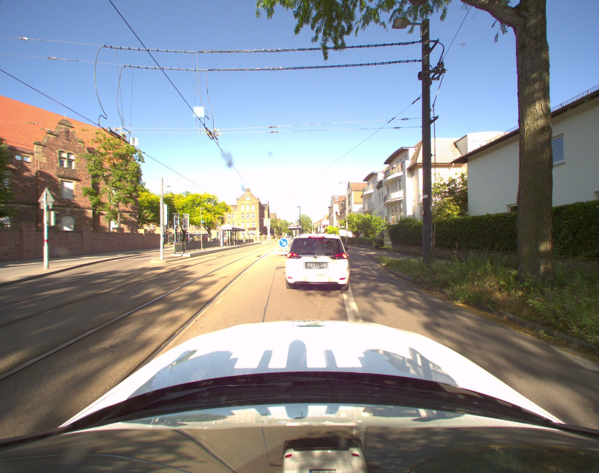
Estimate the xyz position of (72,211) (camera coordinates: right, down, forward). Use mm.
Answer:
(-31975, -3188, 31056)

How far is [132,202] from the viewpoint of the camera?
32.1m

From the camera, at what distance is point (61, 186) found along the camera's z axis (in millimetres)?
30283

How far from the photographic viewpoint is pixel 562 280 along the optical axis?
4.35m

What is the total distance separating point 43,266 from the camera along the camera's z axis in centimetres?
1244

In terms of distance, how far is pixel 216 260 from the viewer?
1541 cm

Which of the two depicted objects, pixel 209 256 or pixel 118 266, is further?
pixel 209 256

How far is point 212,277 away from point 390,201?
2400 cm

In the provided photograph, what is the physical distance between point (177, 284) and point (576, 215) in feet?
40.0

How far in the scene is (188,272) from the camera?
1018cm

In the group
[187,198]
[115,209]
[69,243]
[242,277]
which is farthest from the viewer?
[187,198]

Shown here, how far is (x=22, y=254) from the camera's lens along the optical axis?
49.6 feet

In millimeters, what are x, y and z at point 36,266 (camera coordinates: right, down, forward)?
(-14531, 1681, 12198)

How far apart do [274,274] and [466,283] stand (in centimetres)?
641

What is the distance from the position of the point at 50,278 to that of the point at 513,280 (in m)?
15.7

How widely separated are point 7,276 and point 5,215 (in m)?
12.1

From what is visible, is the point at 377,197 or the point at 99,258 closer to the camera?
the point at 99,258

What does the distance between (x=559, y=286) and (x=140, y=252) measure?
3117 centimetres

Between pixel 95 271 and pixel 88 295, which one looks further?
pixel 95 271

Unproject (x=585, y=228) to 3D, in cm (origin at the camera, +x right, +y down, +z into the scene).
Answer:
(777, -17, 619)

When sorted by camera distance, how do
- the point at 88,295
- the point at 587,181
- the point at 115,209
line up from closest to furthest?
the point at 88,295, the point at 587,181, the point at 115,209

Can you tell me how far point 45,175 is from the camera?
28.9m

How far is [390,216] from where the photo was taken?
2714cm
